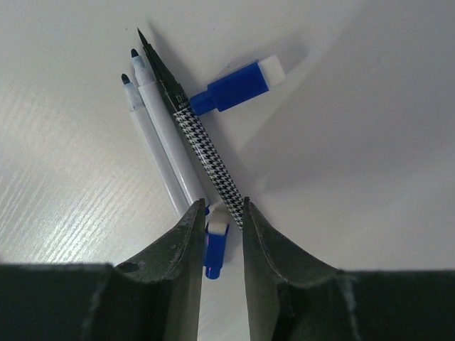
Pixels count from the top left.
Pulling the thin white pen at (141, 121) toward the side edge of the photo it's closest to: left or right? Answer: left
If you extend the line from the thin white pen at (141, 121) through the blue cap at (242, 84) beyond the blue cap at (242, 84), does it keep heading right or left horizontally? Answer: right
